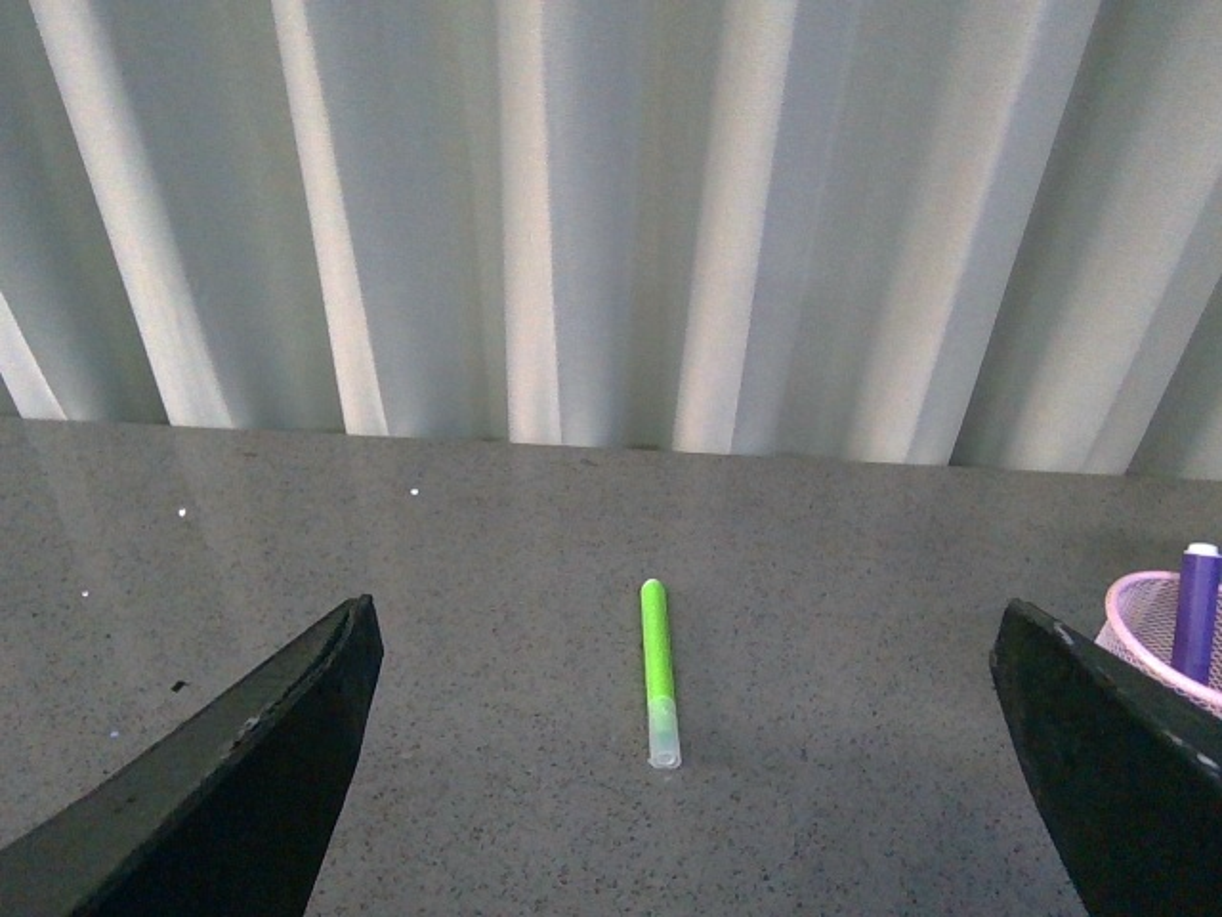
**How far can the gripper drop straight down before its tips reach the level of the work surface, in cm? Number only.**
26.4

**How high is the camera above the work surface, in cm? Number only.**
33.5

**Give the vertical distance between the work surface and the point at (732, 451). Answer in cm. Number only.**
0.0

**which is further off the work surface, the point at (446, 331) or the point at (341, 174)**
point at (341, 174)

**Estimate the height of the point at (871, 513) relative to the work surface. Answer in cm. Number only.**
0.0

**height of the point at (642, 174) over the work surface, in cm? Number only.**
22.7

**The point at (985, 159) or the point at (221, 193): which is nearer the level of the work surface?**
point at (221, 193)

